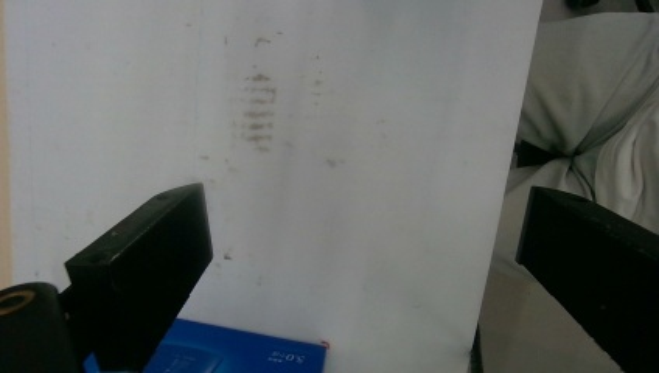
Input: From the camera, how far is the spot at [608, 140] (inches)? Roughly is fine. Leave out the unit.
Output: 16
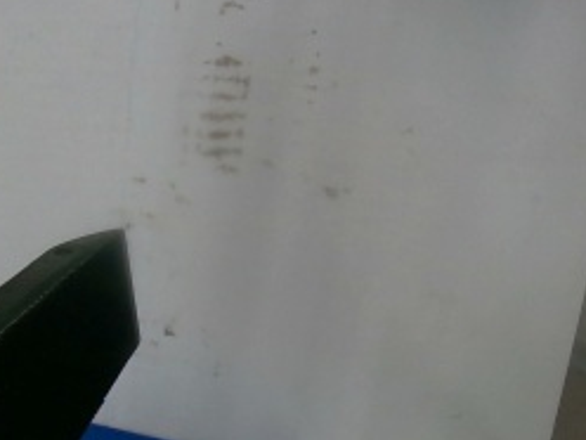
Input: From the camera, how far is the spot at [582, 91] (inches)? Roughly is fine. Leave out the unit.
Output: 11
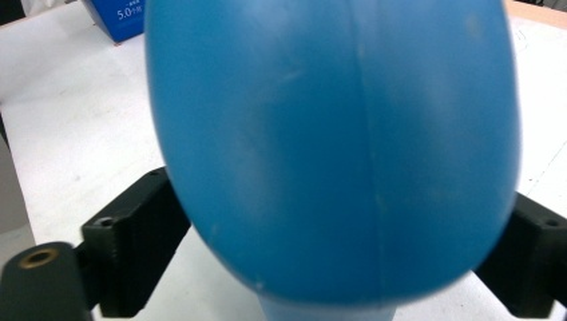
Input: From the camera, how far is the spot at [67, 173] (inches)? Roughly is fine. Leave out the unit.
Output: 10
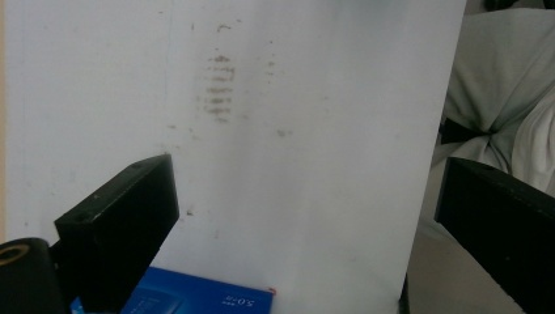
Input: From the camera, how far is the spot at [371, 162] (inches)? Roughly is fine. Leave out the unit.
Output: 12
